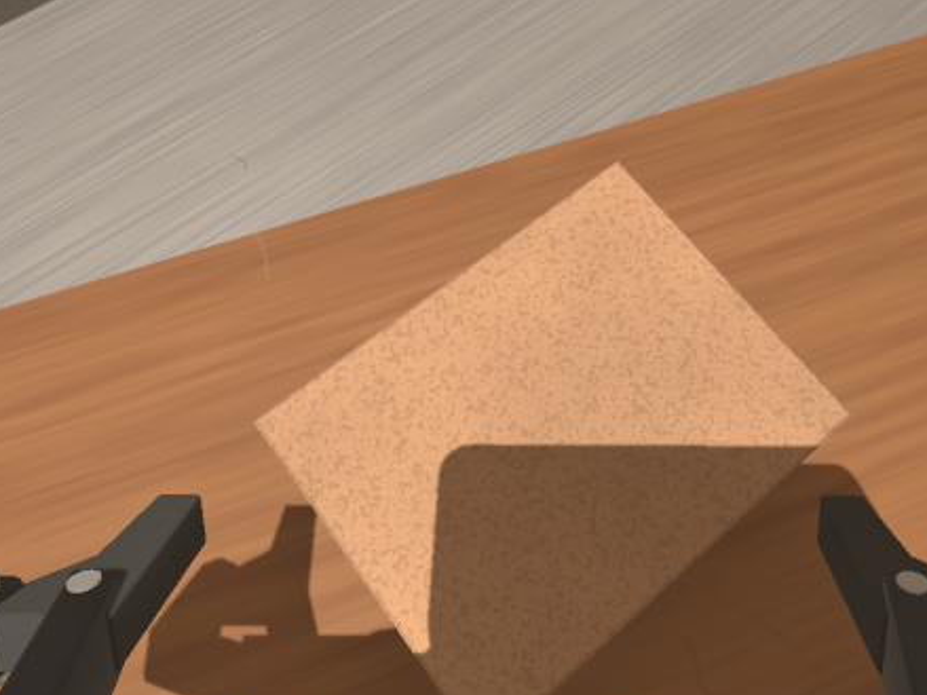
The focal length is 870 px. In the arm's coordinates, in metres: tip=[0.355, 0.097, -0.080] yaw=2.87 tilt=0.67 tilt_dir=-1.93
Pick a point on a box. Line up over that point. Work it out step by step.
Box: at (550, 442)
Where the gripper would land if lowered vertically: (509, 525)
Offset right in the picture: about 0.008 m
Offset up in the picture: about 0.016 m
Picture right, in the arm's axes = (cos(yaw), sin(yaw)) = (cos(2.87), sin(2.87)) = (-0.963, 0.268)
Picture up, in the arm's axes = (-sin(yaw), cos(yaw)) = (-0.268, -0.963)
Move = offset right * picture right + offset up * picture up = 0.008 * (-0.963, 0.268) + 0.016 * (-0.268, -0.963) = (-0.012, -0.013) m
Target = tip + move = (0.355, 0.097) + (-0.012, -0.013) = (0.343, 0.084) m
Distance to move = sqrt((-0.012)^2 + (-0.013)^2) = 0.018 m
Already lined up (within 0.02 m)? 0.018 < 0.02, so yes
